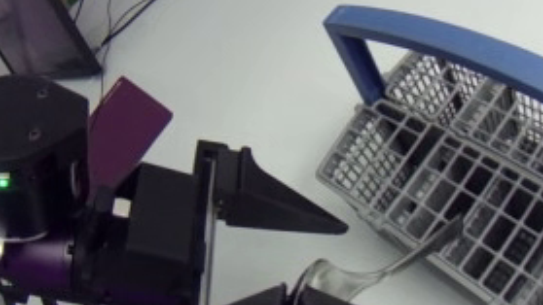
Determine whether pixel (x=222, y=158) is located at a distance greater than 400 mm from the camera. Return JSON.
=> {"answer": false}
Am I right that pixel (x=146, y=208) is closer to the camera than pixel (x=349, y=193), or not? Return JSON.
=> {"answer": true}
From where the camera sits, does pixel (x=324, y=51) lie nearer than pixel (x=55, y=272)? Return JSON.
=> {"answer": false}
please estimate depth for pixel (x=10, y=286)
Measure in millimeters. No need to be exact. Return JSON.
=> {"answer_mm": 207}
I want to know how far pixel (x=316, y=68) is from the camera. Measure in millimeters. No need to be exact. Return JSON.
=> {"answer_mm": 539}
